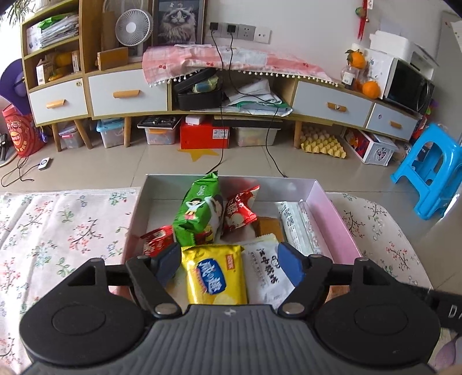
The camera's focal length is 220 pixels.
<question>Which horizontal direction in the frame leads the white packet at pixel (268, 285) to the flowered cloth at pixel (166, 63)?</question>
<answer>Left</answer>
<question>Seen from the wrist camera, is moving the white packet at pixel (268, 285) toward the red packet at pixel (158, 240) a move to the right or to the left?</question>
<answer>Left</answer>
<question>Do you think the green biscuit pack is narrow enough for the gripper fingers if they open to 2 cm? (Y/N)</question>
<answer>N</answer>
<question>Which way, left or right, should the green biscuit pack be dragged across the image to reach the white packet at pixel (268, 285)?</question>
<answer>Right</answer>
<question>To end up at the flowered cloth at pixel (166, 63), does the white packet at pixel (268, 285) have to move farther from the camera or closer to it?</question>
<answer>Farther</answer>
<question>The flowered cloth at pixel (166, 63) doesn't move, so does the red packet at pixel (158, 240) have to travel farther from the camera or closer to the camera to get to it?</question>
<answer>Farther</answer>
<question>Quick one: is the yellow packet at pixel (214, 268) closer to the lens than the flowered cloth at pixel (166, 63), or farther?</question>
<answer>Closer</answer>
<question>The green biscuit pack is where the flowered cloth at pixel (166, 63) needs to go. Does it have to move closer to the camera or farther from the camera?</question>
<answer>Closer</answer>
